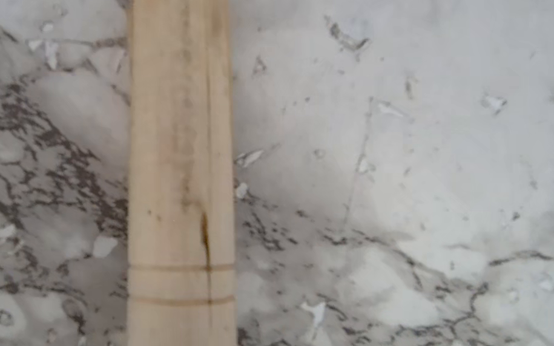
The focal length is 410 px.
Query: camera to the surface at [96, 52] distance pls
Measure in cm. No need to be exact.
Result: 10
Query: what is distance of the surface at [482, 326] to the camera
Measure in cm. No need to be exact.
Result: 13
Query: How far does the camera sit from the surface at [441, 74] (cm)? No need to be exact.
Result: 13
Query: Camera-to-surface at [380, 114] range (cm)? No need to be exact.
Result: 13
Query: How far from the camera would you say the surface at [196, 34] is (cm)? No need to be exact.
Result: 8
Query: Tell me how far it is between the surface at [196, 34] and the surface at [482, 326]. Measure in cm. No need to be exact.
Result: 11
